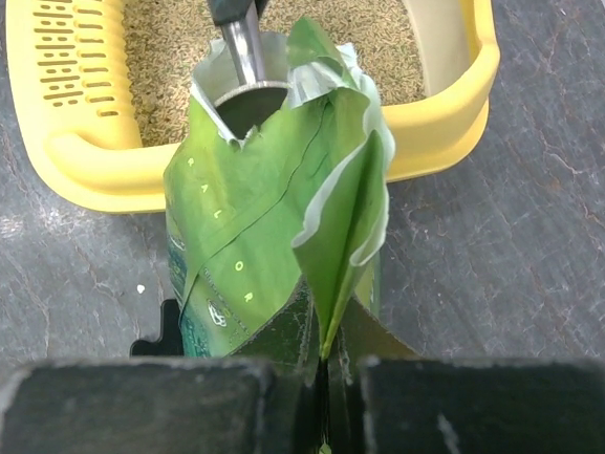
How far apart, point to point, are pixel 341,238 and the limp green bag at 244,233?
96 millimeters
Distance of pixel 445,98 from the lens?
292 millimeters
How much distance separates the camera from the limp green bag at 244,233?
186 millimeters
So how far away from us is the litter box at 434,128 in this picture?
305 millimeters
